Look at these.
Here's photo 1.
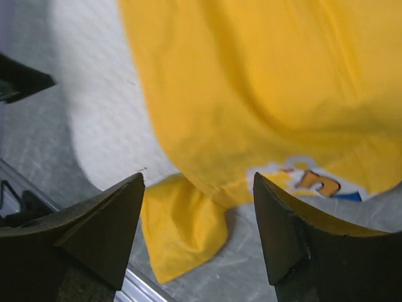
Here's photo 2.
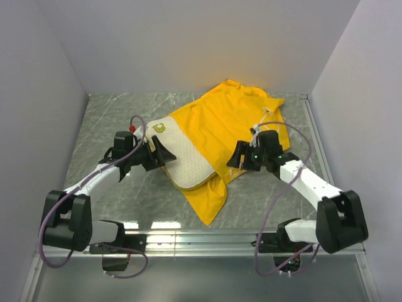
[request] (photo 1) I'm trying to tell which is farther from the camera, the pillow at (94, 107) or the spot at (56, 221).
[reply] The pillow at (94, 107)
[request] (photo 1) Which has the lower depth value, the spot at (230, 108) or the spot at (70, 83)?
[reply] The spot at (230, 108)
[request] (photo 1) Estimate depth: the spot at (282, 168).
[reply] About 0.208 m
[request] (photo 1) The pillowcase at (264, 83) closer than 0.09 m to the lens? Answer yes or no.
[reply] No
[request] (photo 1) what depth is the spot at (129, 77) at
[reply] About 0.267 m
